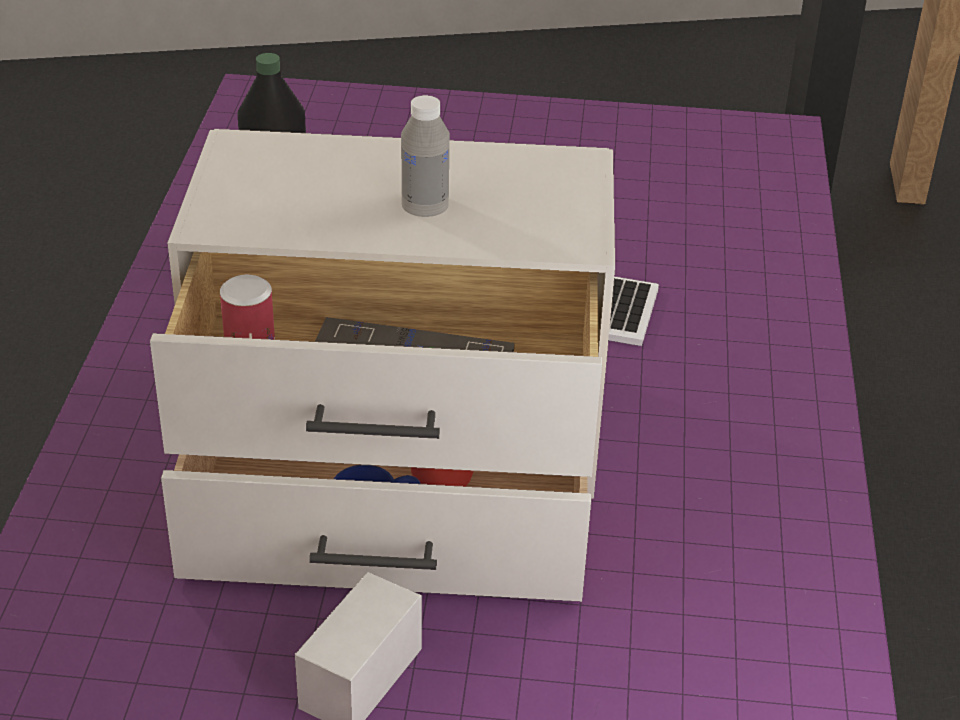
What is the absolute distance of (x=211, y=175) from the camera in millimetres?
1781

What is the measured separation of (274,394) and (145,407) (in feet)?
1.420

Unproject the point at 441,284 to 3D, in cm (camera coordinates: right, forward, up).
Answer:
(-4.3, 179.3, 8.5)

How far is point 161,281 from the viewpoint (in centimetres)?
218.4

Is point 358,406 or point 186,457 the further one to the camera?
point 186,457

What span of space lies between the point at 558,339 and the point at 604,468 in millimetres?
185

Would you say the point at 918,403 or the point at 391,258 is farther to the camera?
the point at 918,403

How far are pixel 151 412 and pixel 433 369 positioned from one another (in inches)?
21.31

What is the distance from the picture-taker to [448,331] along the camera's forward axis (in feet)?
5.986

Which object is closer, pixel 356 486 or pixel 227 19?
pixel 356 486

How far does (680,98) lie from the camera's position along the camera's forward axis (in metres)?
3.907

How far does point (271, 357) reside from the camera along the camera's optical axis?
61.60 inches

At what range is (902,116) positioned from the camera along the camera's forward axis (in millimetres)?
3571

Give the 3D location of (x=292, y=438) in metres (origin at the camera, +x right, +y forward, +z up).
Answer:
(-0.191, 1.628, -0.080)

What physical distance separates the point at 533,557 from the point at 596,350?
0.775 ft

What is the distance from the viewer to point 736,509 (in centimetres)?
185.3

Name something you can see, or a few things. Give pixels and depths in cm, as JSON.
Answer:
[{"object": "box", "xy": [359, 650], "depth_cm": 156.2}]

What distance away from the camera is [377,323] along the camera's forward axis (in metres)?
1.832
